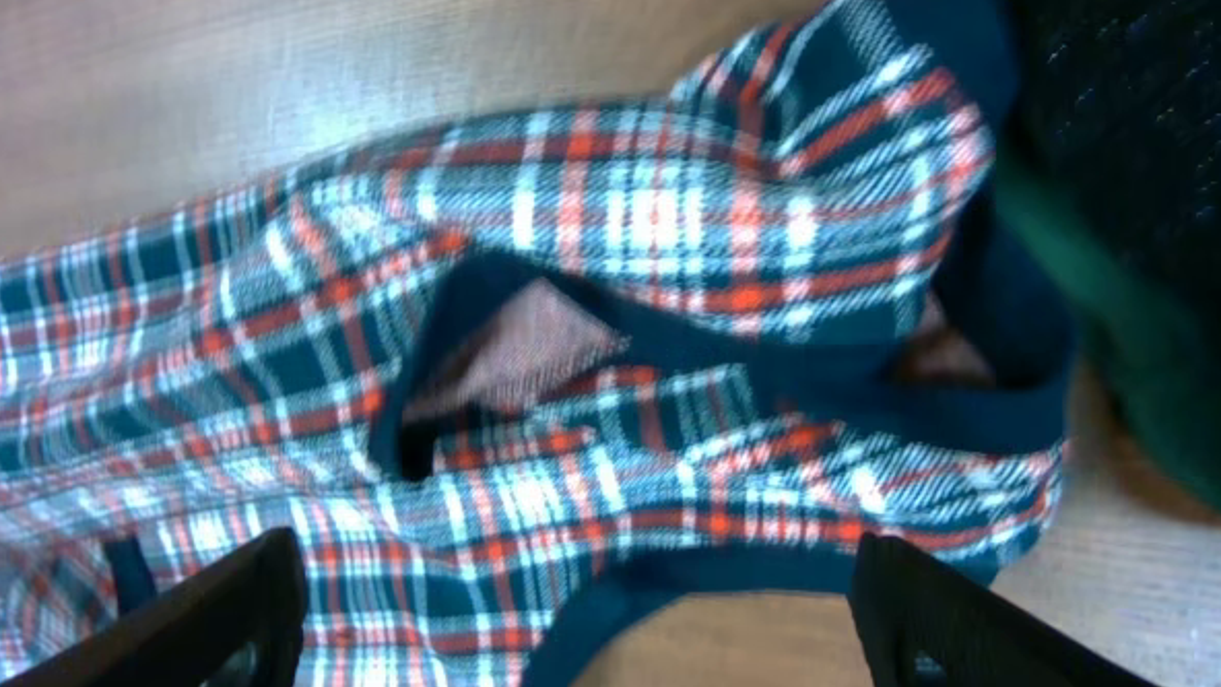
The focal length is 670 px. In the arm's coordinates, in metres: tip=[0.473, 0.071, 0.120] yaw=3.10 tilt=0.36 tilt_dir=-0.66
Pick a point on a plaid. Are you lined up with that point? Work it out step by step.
Plaid: pixel (108, 322)
Where the gripper would land: (701, 362)
Offset right in the picture ≈ -0.260 m
Offset up in the picture ≈ -0.013 m (as if seen from straight overhead; perspective puts the point's pixel above the landing spot)
Picture right, in the arm's axes = (cos(yaw), sin(yaw)) = (cos(3.10), sin(3.10)) = (-0.999, 0.042)
Picture up, in the arm's axes = (-sin(yaw), cos(yaw)) = (-0.042, -0.999)
Move = offset right · picture right + offset up · picture up = -0.260 · (-0.999, 0.042) + (-0.013) · (-0.042, -0.999) = (0.260, 0.002) m
Goal = tip + move = (0.473, 0.071) + (0.260, 0.002) = (0.733, 0.073) m
Length of the move = √(0.260² + 0.002²) = 0.260 m
Lined up (within 0.02 m)? 0.260 ≥ 0.02, so no
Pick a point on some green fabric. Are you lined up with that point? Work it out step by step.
Green fabric: pixel (1151, 349)
Where the gripper would land: (701, 362)
Offset right in the picture ≈ 0.113 m
Offset up in the picture ≈ 0.011 m
Picture right, in the arm's axes = (cos(yaw), sin(yaw)) = (cos(3.10), sin(3.10)) = (-0.999, 0.042)
Picture up, in the arm's axes = (-sin(yaw), cos(yaw)) = (-0.042, -0.999)
Move = offset right · picture right + offset up · picture up = 0.113 · (-0.999, 0.042) + 0.011 · (-0.042, -0.999) = (-0.113, -0.006) m
Goal = tip + move = (0.473, 0.071) + (-0.113, -0.006) = (0.360, 0.065) m
Length of the move = √((-0.113)² + (-0.006)²) = 0.113 m
Lined up (within 0.02 m)? 0.113 ≥ 0.02, so no
